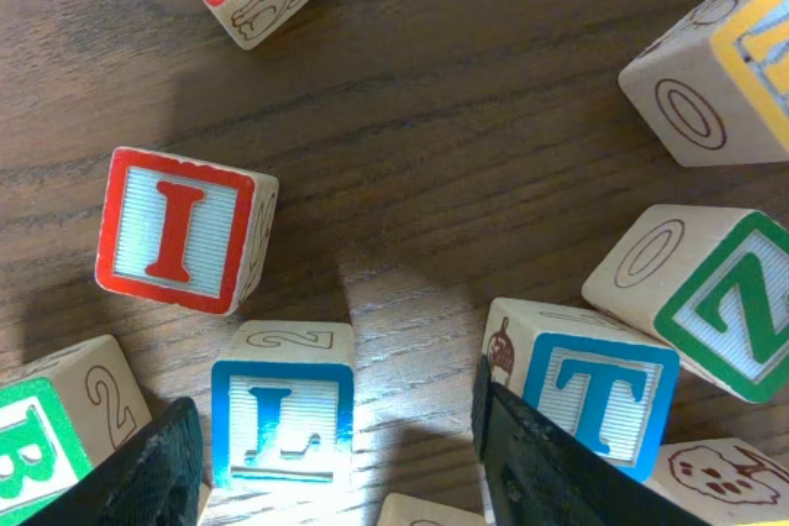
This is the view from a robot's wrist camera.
The move that takes the tool tip to the block seen at (189, 211), in its own frame, is 0.028 m to the left, 0.041 m up and 0.018 m forward.
